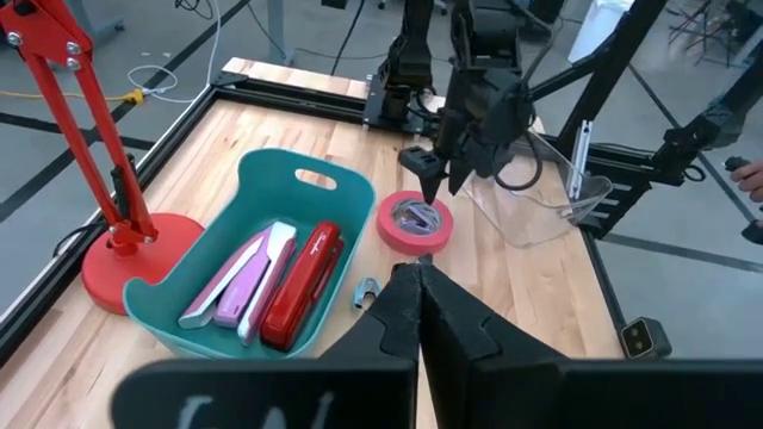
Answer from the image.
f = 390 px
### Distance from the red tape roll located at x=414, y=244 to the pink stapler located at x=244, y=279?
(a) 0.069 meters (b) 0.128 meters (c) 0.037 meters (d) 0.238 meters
(d)

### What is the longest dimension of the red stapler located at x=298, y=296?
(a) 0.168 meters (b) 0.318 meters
(a)

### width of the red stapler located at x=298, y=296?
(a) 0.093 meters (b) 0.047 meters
(b)

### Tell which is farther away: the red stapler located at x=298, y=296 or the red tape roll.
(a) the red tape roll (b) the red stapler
(a)

